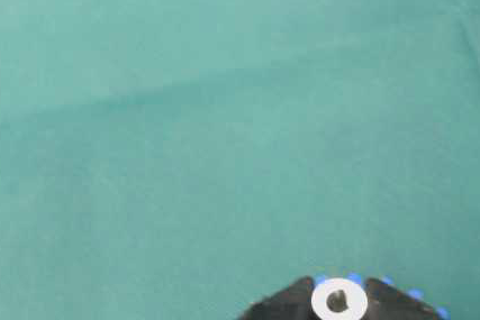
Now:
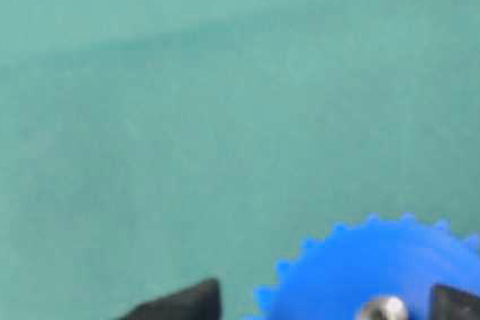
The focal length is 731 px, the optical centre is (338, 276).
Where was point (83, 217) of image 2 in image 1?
[64, 269]
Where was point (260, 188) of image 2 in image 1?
[228, 240]
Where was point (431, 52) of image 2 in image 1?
[386, 112]
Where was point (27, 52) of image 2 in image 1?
[13, 111]
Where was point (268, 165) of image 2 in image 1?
[235, 219]
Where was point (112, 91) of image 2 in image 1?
[92, 149]
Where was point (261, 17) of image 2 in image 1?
[231, 78]
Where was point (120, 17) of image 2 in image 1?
[100, 78]
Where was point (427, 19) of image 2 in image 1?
[384, 81]
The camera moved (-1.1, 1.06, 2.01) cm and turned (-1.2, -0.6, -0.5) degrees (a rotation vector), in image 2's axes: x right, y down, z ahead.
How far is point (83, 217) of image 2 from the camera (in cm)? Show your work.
Same point in image 1: (64, 269)
Lens distortion: small
With the camera's turn undone = (64, 269) rotated by (1.2, 0.6, 0.5) degrees = (73, 251)
Disparity in y = 251 - 217 = 34 px
Pixels from centre = 251 - 276 = -25 px
Depth = (focal length · move down - pixels from centre · move ahead) / disparity = (731 · 1.06 - (-25) · 2.01) / 34 = (774.86 - (-50.25)) / 34 = 825.11 / 34 = 24.3 cm
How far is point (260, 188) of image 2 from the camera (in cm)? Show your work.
Same point in image 1: (228, 240)
Lens distortion: small
With the camera's turn undone = (228, 240) rotated by (1.2, 0.6, 0.5) degrees = (236, 224)
Disparity in y = 224 - 188 = 36 px
Pixels from centre = 224 - 276 = -52 px
Depth = (focal length · move down - pixels from centre · move ahead) / disparity = (731 · 1.06 - (-52) · 2.01) / 36 = (774.86 - (-104.52)) / 36 = 879.38 / 36 = 24.4 cm
